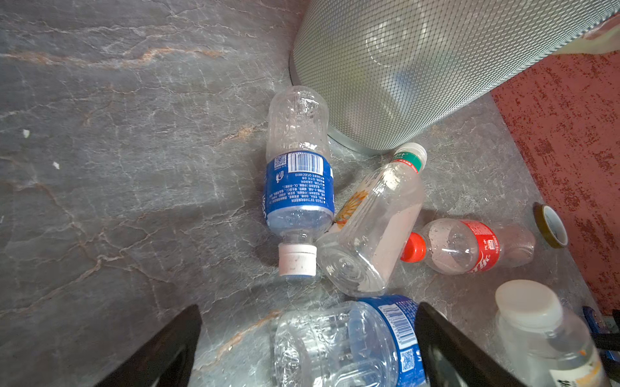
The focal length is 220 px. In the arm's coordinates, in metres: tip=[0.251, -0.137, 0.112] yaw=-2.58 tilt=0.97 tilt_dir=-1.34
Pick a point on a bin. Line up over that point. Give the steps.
Bin: pixel (419, 67)
Where the gripper would land: (251, 309)
Gap right in the image ≈ 0.104 m
Gap up in the image ≈ 0.185 m
Image right, in the arm's axes = (cos(yaw), sin(yaw)) = (cos(-2.58), sin(-2.58)) = (-0.846, -0.533)
Image up, in the arm's axes = (-sin(yaw), cos(yaw)) = (0.533, -0.846)
Move = gap right · image right + gap up · image up = 0.104 · (-0.846, -0.533) + 0.185 · (0.533, -0.846) = (0.011, -0.212) m
New position = tip + move = (0.251, -0.137) + (0.011, -0.212) = (0.262, -0.349) m
Length of the move = √(0.011² + (-0.212)²) = 0.212 m
Lined up to begin with (within 0.02 m)? 0.212 ≥ 0.02, so no
